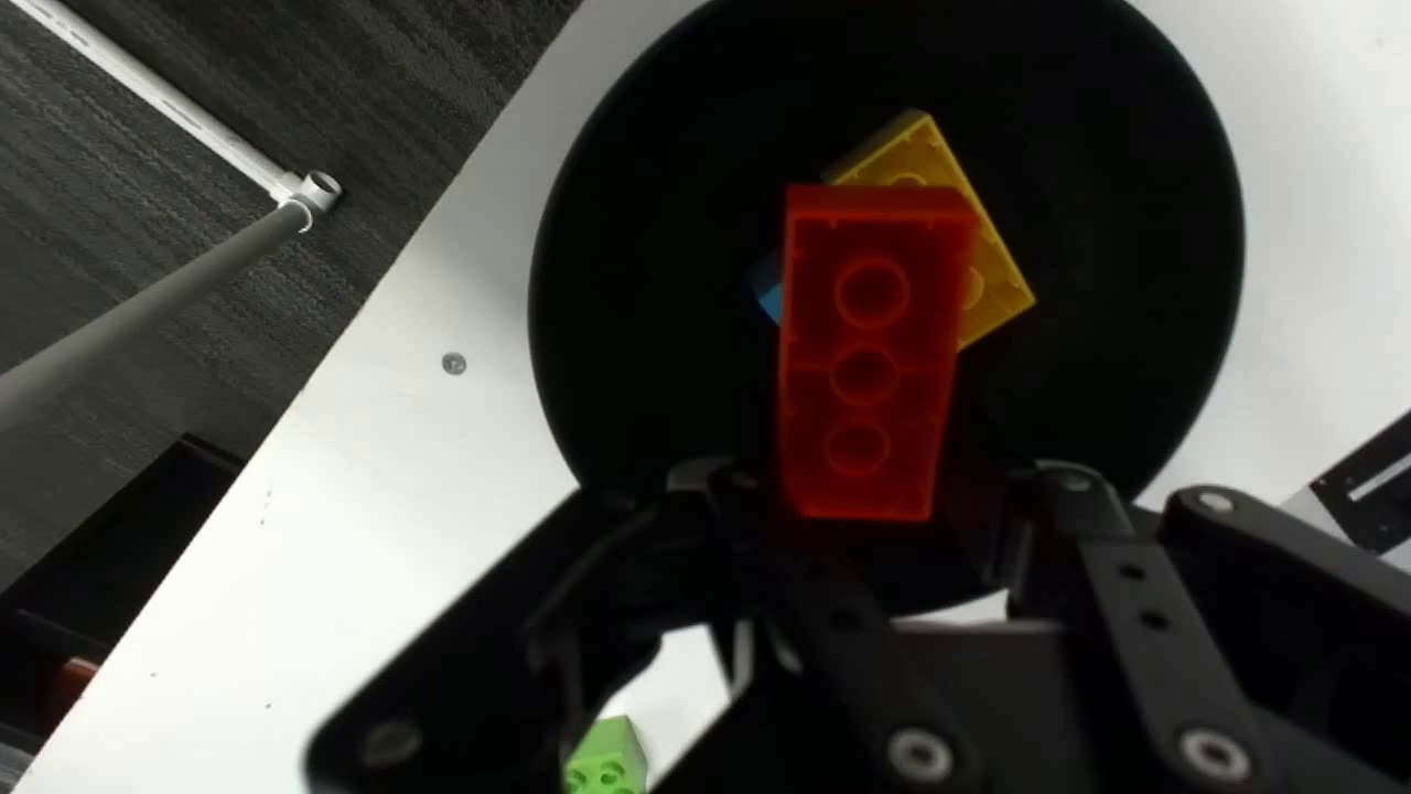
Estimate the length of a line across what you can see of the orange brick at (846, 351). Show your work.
Physical span ≈ 3.3 cm
Edge pixels: (779, 348), (956, 357)
Span in the image = sqrt((956 - 779)^2 + (357 - 348)^2) = 177 px
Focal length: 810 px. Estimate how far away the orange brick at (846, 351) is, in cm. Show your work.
Distance = focal length * physical span / span in the image = 810 * 3.3 / 177 = 15.1 cm
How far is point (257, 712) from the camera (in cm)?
35.5
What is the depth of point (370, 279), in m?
1.17
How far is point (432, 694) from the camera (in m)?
0.08
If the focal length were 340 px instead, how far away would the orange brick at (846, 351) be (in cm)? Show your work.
Distance = focal length * physical span / span in the image = 340 * 3.3 / 177 = 6.3 cm
